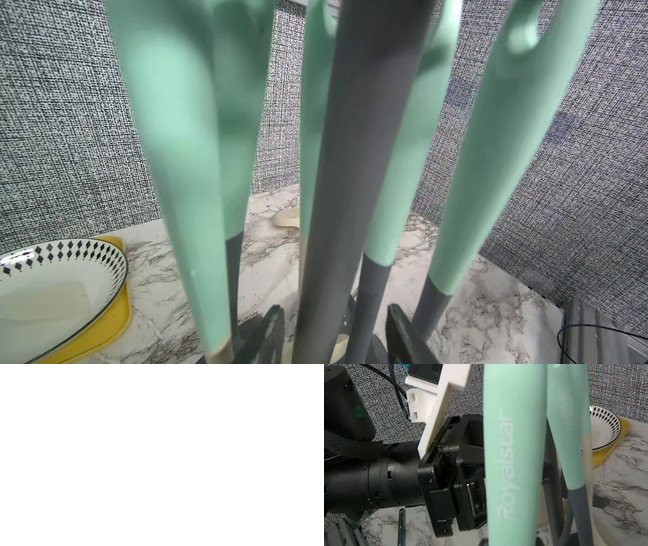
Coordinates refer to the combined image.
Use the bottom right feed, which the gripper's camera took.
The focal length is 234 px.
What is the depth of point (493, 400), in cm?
6.4
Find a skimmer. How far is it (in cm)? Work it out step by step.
Position in the image: (513, 434)
Opposite edges: (484, 454), (543, 454)
Span in pixels = 543 - 484 = 59 px
Real span ≈ 1.7 cm
Depth = focal length · real span / span in pixels = 234 · 1.7 / 59 = 6.7 cm
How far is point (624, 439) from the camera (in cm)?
66.0
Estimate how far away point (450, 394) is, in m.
0.182
